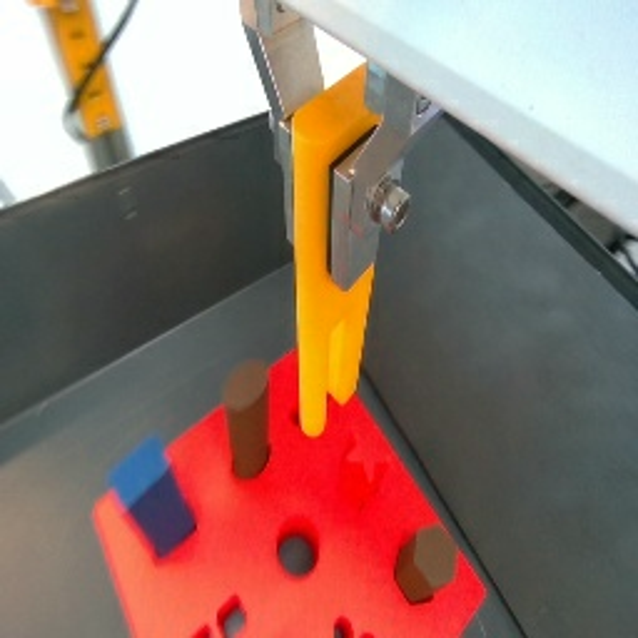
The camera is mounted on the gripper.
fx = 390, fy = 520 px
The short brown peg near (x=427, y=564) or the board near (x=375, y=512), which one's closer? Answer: short brown peg
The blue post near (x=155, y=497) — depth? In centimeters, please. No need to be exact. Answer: 24
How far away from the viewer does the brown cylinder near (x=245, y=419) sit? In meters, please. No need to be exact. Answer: 0.26
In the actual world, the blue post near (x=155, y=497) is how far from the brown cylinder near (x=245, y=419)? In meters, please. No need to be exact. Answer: 0.07
